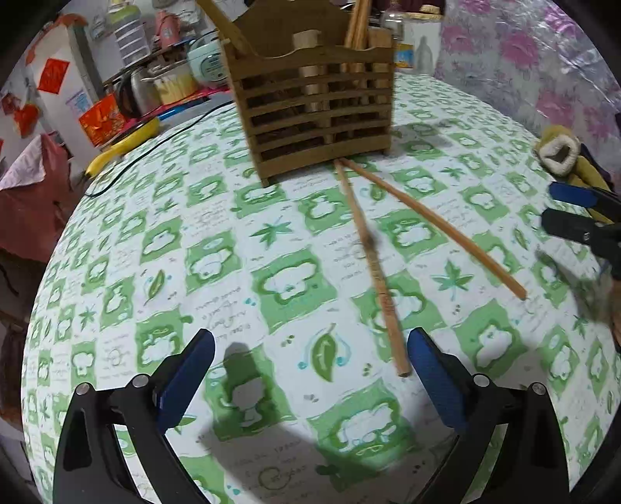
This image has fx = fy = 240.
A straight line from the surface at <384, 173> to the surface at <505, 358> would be 18.3 centimeters long.
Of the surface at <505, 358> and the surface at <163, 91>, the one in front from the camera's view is the surface at <505, 358>.
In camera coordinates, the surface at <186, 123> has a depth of 40.1 centimeters.
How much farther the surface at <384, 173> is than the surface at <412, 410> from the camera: 11.1 centimeters.
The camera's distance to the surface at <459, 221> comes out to 16.2 centimeters.
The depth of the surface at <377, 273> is 14.2 centimeters.
